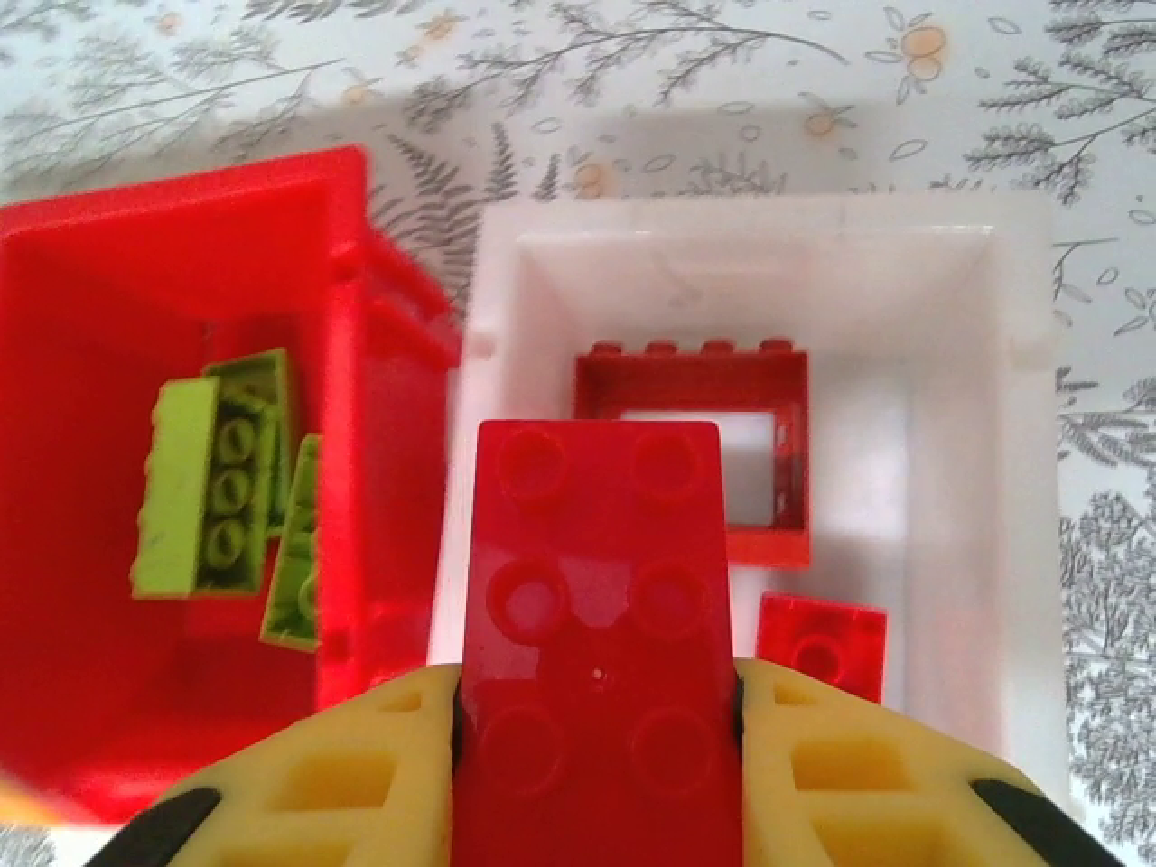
How long is it, the small green lego located at <203, 519>?
1: 13.3cm
2: 28.1cm
3: 6.3cm
4: 59.3cm

3: 6.3cm

Which is closest to the camera between the small green lego located at <203, 519> and the small red lego located at <833, 642>?
1: the small green lego
2: the small red lego

2: the small red lego

How far is it from the small red lego located at <833, 642> over to the small green lego located at <203, 519>?
1: 27.7cm
2: 18.2cm

2: 18.2cm

